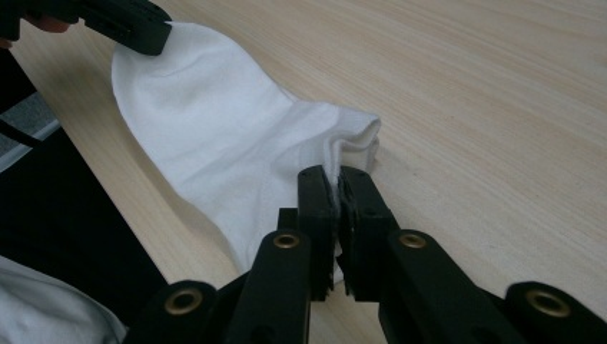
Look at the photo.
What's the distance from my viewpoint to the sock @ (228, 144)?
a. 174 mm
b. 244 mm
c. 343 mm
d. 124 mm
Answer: a
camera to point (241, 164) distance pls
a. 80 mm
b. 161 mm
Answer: b
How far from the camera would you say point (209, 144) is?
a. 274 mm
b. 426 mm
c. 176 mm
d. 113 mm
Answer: c
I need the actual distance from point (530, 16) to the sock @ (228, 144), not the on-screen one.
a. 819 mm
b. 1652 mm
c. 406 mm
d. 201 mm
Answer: d
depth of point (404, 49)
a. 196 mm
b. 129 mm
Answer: a
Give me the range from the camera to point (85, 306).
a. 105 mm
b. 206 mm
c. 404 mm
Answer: b
